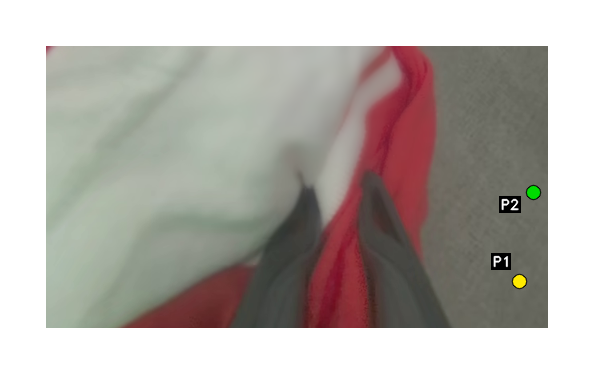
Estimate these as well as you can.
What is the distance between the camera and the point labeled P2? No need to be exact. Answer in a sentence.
Its depth is about 0.15 m.
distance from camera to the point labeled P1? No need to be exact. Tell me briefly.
Depth: 0.14 m.
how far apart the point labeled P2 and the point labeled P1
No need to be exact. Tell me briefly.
Approximately 0.04 m.
